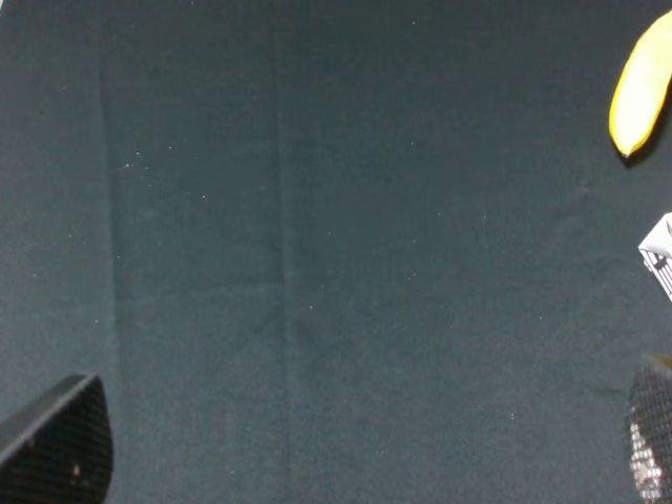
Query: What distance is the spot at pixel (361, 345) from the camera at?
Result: 36.9 cm
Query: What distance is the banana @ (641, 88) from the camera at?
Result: 43.7 cm
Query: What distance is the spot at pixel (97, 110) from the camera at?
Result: 45.6 cm
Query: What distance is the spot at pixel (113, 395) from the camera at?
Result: 35.4 cm
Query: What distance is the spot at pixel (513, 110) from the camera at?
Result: 45.8 cm
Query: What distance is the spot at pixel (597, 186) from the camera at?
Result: 42.5 cm
